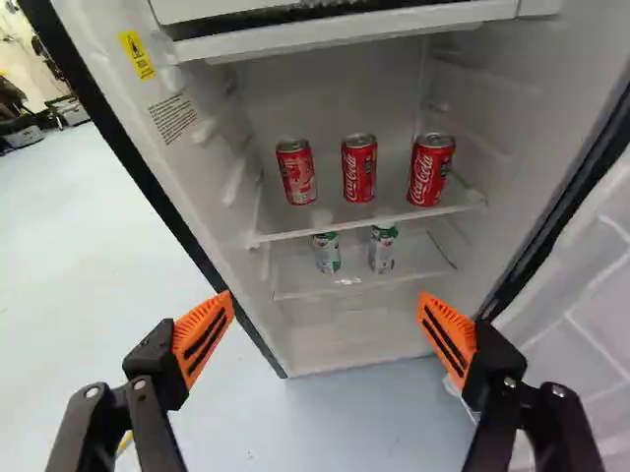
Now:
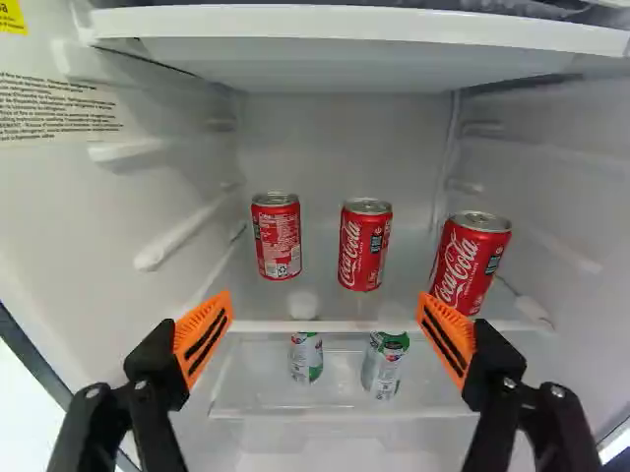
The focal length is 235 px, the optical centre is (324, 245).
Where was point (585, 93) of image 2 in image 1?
[508, 30]
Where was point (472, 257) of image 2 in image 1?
[430, 166]
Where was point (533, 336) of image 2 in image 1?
[477, 214]
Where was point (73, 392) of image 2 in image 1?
[219, 272]
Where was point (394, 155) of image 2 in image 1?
[376, 86]
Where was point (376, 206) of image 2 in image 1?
[366, 140]
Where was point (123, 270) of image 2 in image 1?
[222, 207]
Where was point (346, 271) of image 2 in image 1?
[350, 190]
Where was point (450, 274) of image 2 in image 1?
[418, 180]
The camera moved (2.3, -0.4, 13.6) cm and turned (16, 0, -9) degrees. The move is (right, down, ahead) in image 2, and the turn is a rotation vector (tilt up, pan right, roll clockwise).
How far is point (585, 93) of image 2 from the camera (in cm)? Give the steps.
In image 1: (508, 30)
Lens distortion: too large to triangulate
Estimated depth ≈ 20.4 cm
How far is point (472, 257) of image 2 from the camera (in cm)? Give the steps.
In image 1: (430, 166)
Lens distortion: small
Without the rotation = (430, 166) rotated by (-16, 0, 9) degrees = (431, 251)
Shift in x = 431 - 472 = -41 px
Pixels from centre = 431 - 324 = 107 px
Depth = (focal length × move right - pixels from centre × move ahead) / shift = (235 × 2.3 - 107 × 13.6) / (-41) = (540.5 - 1455.2) / (-41) = -914.7 / (-41) = 22.3 cm
